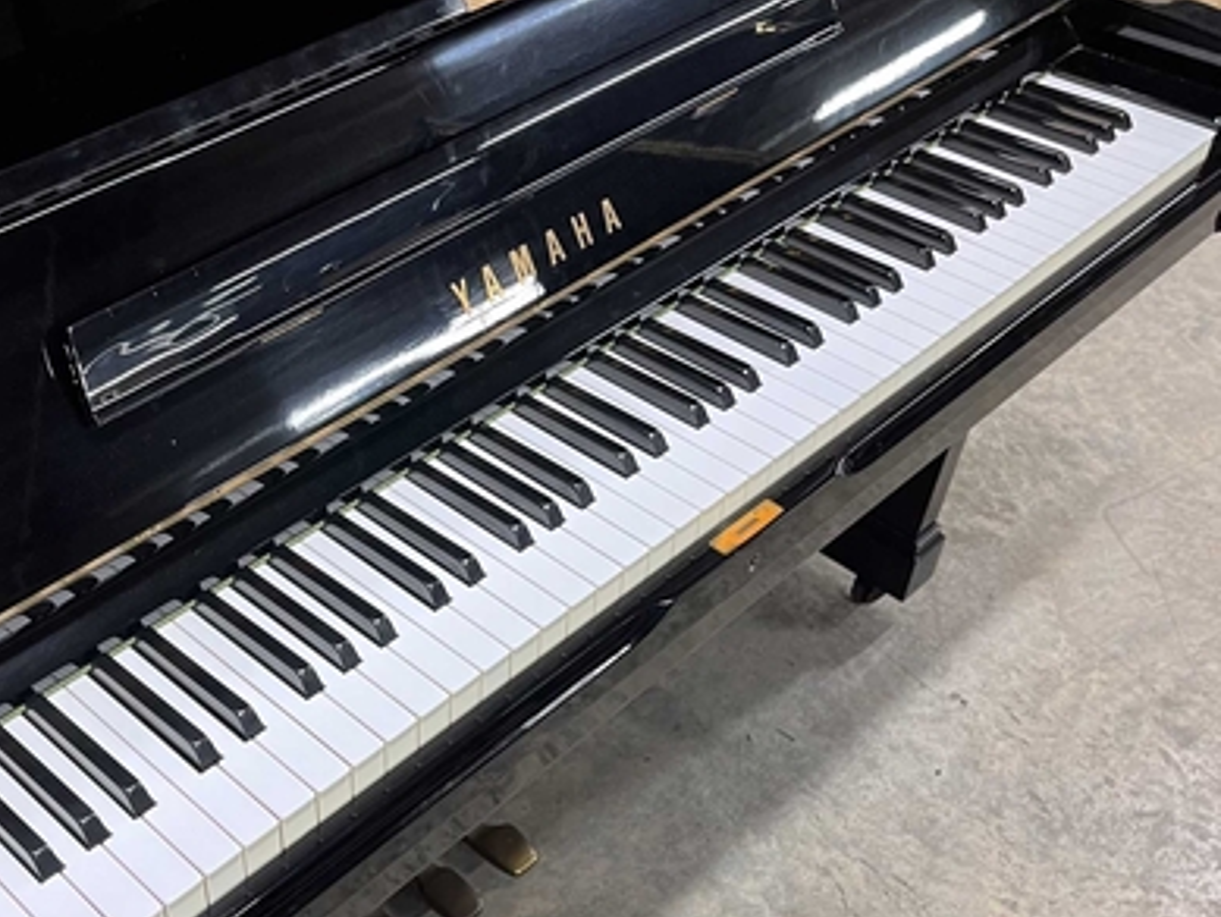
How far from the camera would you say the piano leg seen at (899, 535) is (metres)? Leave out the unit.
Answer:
1.851
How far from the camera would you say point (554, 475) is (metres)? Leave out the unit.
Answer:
1.260
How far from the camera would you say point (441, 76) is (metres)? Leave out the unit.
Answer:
1.279
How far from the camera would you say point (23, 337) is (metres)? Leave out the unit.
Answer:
1.140
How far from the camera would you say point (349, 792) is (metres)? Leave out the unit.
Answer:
1.123
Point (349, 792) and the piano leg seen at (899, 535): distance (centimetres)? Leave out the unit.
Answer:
84.5
